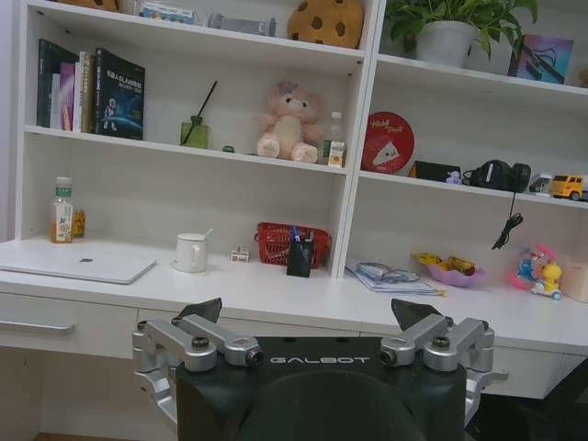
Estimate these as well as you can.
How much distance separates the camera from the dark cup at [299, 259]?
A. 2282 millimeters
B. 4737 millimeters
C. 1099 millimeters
C
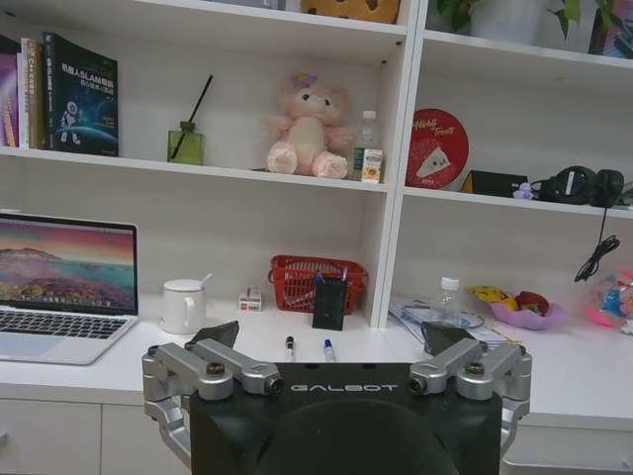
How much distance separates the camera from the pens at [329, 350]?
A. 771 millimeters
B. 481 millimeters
A
